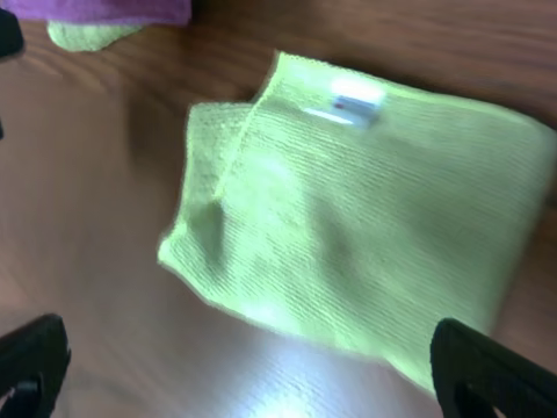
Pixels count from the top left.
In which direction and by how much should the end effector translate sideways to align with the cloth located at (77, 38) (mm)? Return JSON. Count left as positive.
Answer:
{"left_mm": 138}
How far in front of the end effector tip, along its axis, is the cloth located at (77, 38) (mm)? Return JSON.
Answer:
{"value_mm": 259}
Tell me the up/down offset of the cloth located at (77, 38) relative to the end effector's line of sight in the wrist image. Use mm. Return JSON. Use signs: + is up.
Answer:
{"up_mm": 70}
